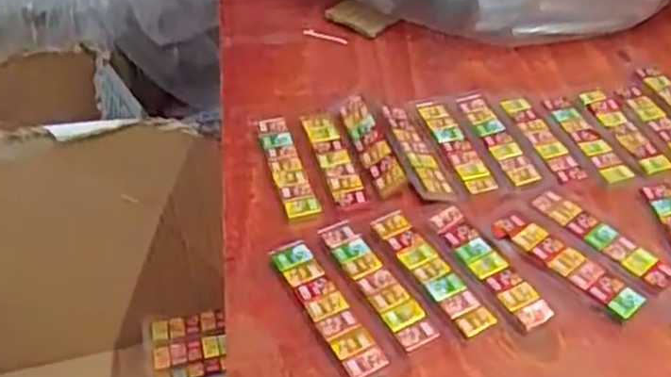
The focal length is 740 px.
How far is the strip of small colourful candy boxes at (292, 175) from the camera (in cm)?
58.2
